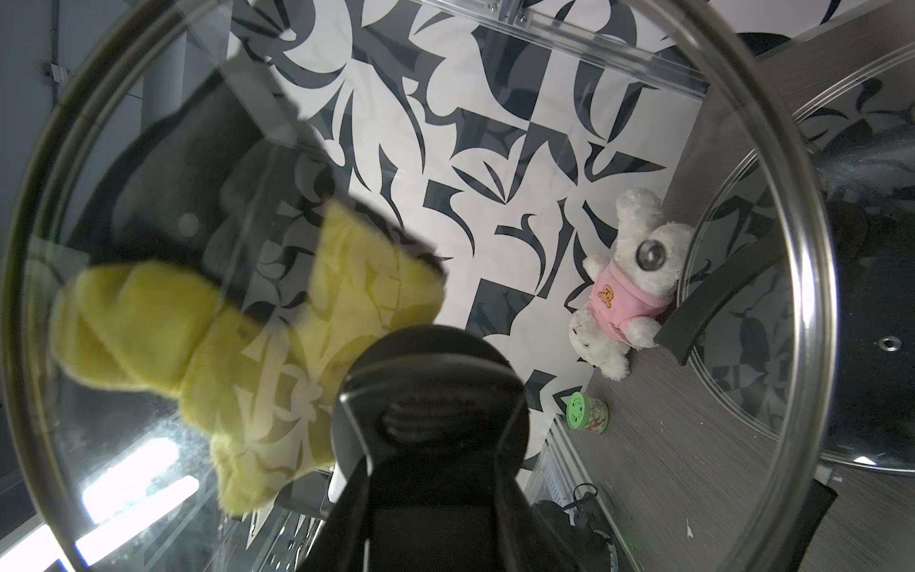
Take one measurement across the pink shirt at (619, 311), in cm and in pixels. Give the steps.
True size ≈ 9.3 cm
Edge pixels: (607, 334), (635, 286)
Size in pixels = √((635 - 607)² + (334 - 286)²) = 56 px
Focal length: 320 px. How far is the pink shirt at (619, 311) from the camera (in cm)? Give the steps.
Depth = focal length × true size / size in pixels = 320 × 9.3 / 56 = 53.1 cm
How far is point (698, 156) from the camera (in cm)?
56.9
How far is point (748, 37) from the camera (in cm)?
48.7
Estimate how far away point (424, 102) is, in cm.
66.7
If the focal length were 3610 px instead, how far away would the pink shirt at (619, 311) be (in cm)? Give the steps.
Depth = focal length × true size / size in pixels = 3610 × 9.3 / 56 = 599.5 cm
